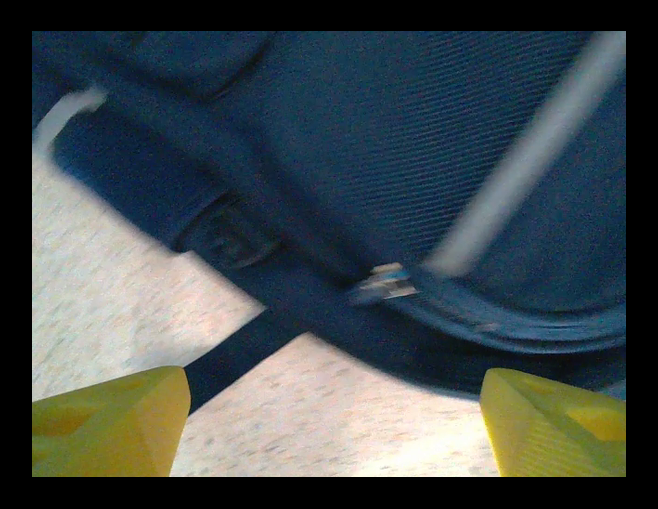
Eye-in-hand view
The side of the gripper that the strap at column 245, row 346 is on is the left.
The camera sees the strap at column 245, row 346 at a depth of 218 mm.
